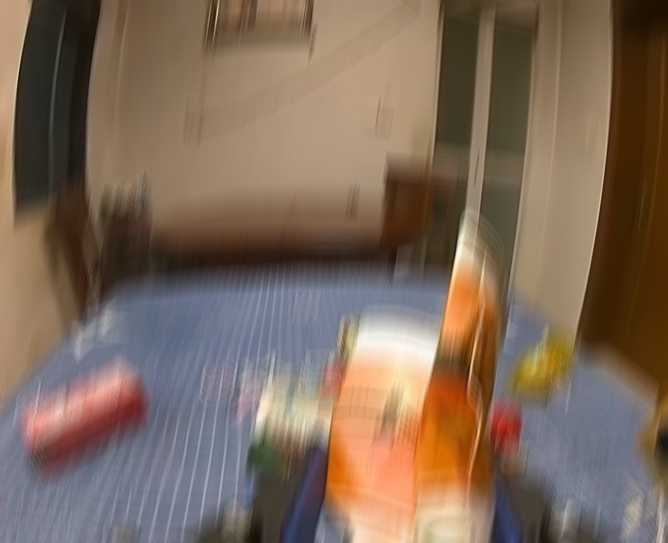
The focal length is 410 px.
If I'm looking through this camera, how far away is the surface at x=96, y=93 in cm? 193.1 cm.
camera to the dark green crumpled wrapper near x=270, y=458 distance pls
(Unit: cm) 28.6 cm.
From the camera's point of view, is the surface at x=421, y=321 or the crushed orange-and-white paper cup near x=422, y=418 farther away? The surface at x=421, y=321.
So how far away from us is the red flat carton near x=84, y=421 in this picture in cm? 30.2 cm.
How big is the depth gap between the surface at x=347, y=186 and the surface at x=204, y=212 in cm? 48.3 cm.
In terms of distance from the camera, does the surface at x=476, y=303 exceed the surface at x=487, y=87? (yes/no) No.
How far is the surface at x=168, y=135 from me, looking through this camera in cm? 212.9 cm.
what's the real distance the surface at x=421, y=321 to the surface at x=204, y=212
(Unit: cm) 142.7 cm.
